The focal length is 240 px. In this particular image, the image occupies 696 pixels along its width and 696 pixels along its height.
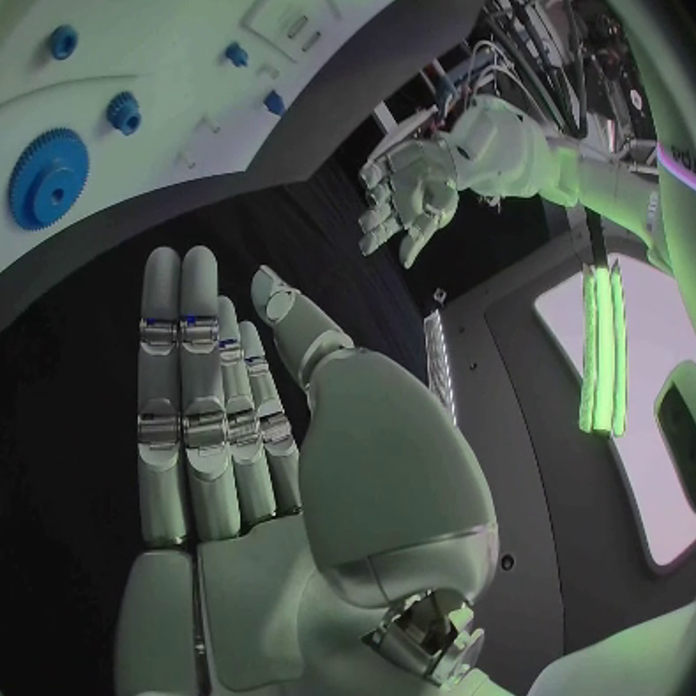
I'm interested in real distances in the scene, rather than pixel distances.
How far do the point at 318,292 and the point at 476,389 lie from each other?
1.49 m

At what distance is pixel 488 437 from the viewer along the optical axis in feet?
5.09

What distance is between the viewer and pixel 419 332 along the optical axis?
9.108ft

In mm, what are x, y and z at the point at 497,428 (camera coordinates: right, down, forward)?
(1115, 447, 1547)

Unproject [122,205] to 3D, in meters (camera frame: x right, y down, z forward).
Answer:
(-0.224, -0.126, 0.159)

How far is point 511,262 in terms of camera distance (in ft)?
8.57

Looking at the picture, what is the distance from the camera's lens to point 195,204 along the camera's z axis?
295 millimetres

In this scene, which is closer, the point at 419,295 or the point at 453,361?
the point at 453,361

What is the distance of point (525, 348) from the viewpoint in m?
1.79

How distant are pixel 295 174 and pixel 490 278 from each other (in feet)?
9.66

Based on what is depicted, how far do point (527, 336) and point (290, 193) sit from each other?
213.7 cm

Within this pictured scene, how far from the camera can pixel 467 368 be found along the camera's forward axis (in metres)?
2.12

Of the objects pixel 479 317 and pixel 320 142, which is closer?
pixel 320 142

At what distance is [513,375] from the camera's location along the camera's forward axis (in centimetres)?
172.6

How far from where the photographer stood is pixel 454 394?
2015mm

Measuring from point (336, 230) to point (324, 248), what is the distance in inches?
13.14
